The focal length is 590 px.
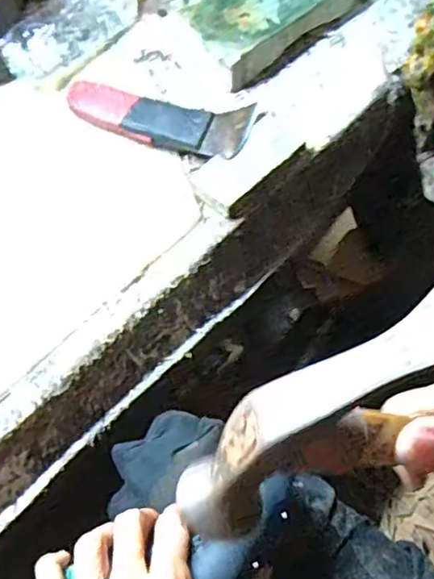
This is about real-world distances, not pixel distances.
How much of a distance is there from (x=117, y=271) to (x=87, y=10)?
0.976ft

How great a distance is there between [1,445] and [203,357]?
1.949 feet

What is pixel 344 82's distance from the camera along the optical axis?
2.012 feet

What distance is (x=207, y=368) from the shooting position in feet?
3.362

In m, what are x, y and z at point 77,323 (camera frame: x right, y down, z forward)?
(-0.113, 0.029, 0.487)

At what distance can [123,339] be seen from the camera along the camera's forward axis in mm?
494

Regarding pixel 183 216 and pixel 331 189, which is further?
pixel 331 189

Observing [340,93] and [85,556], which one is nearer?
[85,556]

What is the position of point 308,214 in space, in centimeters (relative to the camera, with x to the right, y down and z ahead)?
(9.5, -7.6, 61.8)

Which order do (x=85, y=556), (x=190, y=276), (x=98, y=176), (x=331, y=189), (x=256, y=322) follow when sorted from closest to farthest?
(x=85, y=556), (x=190, y=276), (x=98, y=176), (x=331, y=189), (x=256, y=322)

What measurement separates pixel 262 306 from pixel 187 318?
56.6 cm

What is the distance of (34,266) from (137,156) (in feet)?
0.467

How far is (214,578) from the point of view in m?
0.324

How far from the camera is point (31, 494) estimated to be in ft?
1.544

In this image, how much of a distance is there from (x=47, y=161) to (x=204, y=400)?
551 mm

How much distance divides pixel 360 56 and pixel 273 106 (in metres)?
0.120

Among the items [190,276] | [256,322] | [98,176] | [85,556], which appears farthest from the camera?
[256,322]

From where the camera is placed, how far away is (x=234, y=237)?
1.750 feet

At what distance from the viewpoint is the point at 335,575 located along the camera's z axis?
1.295 ft

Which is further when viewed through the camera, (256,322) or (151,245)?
(256,322)

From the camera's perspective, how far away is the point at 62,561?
0.363 metres

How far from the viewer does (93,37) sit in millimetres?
636

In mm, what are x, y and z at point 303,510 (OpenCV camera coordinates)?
(65, 165, 425)
